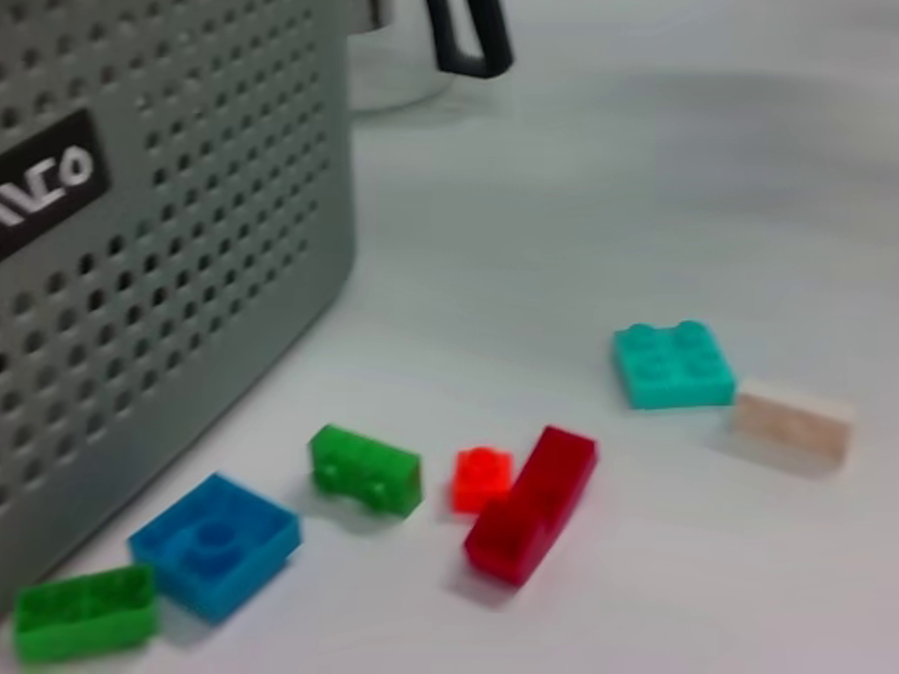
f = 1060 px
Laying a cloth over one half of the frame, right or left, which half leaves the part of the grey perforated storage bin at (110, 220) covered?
left
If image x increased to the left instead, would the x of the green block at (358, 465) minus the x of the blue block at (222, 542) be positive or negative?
negative
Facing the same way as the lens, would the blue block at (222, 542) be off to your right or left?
left
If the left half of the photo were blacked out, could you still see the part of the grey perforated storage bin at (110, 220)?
no
